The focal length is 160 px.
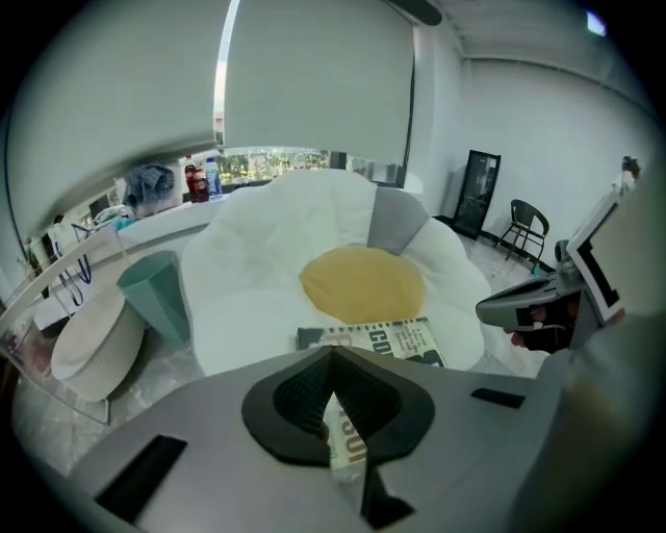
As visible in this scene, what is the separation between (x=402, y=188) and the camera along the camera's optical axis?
5.205 ft

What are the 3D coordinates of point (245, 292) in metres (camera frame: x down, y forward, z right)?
(0.041, 0.246, -0.141)

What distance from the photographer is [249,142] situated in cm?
68.4

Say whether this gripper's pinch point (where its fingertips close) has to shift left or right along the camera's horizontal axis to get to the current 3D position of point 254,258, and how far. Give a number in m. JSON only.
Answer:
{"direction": "left", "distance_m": 0.165}

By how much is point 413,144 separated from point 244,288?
199.1cm

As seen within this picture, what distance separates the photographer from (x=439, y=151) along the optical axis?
4.293 feet

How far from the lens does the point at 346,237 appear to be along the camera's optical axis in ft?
1.99

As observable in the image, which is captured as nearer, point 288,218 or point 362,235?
point 288,218

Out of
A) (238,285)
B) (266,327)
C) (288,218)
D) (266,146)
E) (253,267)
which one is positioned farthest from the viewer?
(266,146)

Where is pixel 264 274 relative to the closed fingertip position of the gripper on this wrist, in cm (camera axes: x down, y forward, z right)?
(-4.0, 18.9, -13.5)

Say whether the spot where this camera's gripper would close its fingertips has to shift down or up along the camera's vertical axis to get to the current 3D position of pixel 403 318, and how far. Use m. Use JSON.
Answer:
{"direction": "down", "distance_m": 0.056}

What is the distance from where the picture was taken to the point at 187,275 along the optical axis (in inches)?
9.38

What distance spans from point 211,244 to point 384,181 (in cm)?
189.4

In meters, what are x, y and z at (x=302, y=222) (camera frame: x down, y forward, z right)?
(-0.154, 0.518, -0.090)

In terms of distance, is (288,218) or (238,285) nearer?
(238,285)

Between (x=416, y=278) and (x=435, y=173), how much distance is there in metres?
1.82

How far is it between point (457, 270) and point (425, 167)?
1.54 meters

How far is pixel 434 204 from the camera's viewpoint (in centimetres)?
177.4

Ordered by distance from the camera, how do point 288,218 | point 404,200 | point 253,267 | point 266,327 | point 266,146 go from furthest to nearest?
point 266,146
point 404,200
point 288,218
point 253,267
point 266,327

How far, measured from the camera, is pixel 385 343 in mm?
219

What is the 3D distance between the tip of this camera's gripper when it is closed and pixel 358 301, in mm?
238

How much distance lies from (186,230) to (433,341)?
3.187ft

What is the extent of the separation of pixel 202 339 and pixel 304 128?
1169mm

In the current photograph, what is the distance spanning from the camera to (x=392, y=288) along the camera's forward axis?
0.38 meters

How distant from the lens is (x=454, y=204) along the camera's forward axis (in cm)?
184.0

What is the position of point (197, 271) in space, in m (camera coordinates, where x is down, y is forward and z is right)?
(0.007, 0.244, -0.246)

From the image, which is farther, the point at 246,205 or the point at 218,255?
the point at 246,205
